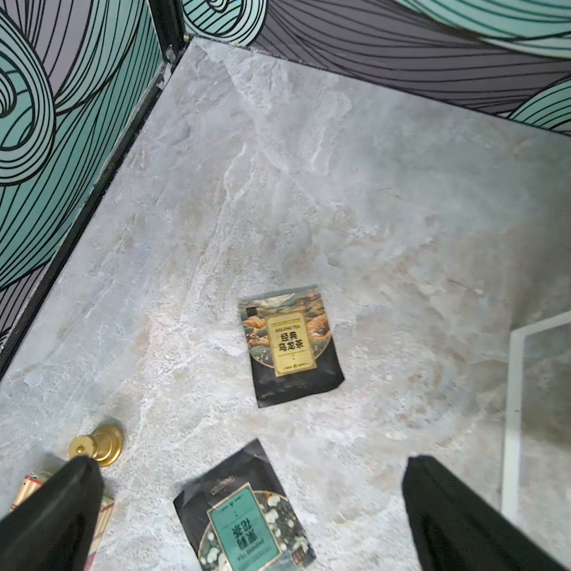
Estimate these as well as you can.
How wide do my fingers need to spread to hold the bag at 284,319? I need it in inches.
3.0 in.
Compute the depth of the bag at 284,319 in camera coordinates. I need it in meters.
0.295 m.
